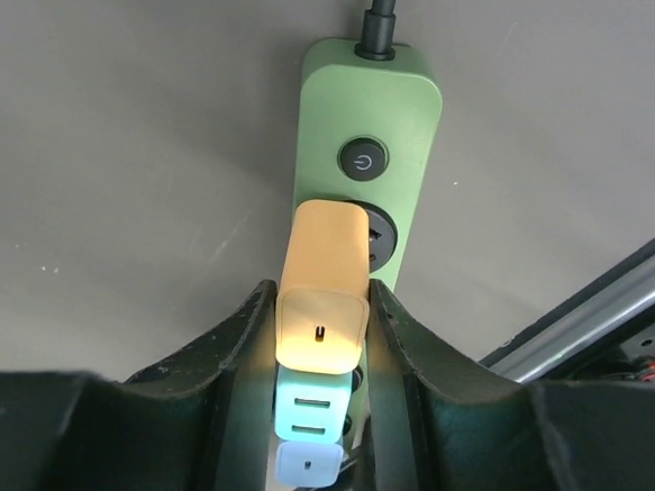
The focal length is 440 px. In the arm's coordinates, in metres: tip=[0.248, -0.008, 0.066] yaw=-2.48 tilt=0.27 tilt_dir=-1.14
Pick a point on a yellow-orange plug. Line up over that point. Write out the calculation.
Yellow-orange plug: at (324, 306)
Spot straight below the gripper: (323, 288)
Error right in the image ≈ 0.000 m
Error up in the image ≈ 0.005 m (measured in the arm's xy plane; from this camera angle, the point appears below the landing spot)
Image right, in the arm's axes = (cos(yaw), sin(yaw)) = (cos(-2.48), sin(-2.48)) = (-0.789, -0.614)
Image up, in the arm's axes = (-sin(yaw), cos(yaw)) = (0.614, -0.789)
Move = error right × image right + error up × image up = 0.000 × (-0.789, -0.614) + 0.005 × (0.614, -0.789) = (0.003, -0.004) m
Target = tip + move = (0.248, -0.008) + (0.003, -0.004) = (0.251, -0.012) m
Distance to move = √(0.003² + (-0.004)²) = 0.005 m
Already lined up (within 0.02 m)? 0.005 < 0.02, so yes
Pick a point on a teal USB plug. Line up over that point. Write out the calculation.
Teal USB plug: at (310, 399)
Spot straight below the gripper: (323, 288)
Error right in the image ≈ -0.006 m
Error up in the image ≈ -0.045 m
Image right, in the arm's axes = (cos(yaw), sin(yaw)) = (cos(-2.48), sin(-2.48)) = (-0.789, -0.614)
Image up, in the arm's axes = (-sin(yaw), cos(yaw)) = (0.614, -0.789)
Move = error right × image right + error up × image up = -0.006 × (-0.789, -0.614) + (-0.045) × (0.614, -0.789) = (-0.023, 0.039) m
Target = tip + move = (0.248, -0.008) + (-0.023, 0.039) = (0.225, 0.031) m
Distance to move = √((-0.023)² + 0.039²) = 0.045 m
Already lined up (within 0.02 m)? 0.045 ≥ 0.02, so no
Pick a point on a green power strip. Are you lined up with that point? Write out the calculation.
Green power strip: at (355, 98)
Spot straight below the gripper: (323, 288)
Error right in the image ≈ 0.013 m
Error up in the image ≈ 0.054 m
Image right, in the arm's axes = (cos(yaw), sin(yaw)) = (cos(-2.48), sin(-2.48)) = (-0.789, -0.614)
Image up, in the arm's axes = (-sin(yaw), cos(yaw)) = (0.614, -0.789)
Move = error right × image right + error up × image up = 0.013 × (-0.789, -0.614) + 0.054 × (0.614, -0.789) = (0.023, -0.051) m
Target = tip + move = (0.248, -0.008) + (0.023, -0.051) = (0.271, -0.059) m
Distance to move = √(0.023² + (-0.051)²) = 0.056 m
Lined up (within 0.02 m)? 0.056 ≥ 0.02, so no
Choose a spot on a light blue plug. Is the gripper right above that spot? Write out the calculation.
Light blue plug: at (303, 463)
Spot straight below the gripper: (323, 288)
Error right in the image ≈ -0.010 m
Error up in the image ≈ -0.087 m
Image right, in the arm's axes = (cos(yaw), sin(yaw)) = (cos(-2.48), sin(-2.48)) = (-0.789, -0.614)
Image up, in the arm's axes = (-sin(yaw), cos(yaw)) = (0.614, -0.789)
Move = error right × image right + error up × image up = -0.010 × (-0.789, -0.614) + (-0.087) × (0.614, -0.789) = (-0.046, 0.075) m
Target = tip + move = (0.248, -0.008) + (-0.046, 0.075) = (0.202, 0.067) m
Distance to move = √((-0.046)² + 0.075²) = 0.088 m
Lined up (within 0.02 m)? 0.088 ≥ 0.02, so no
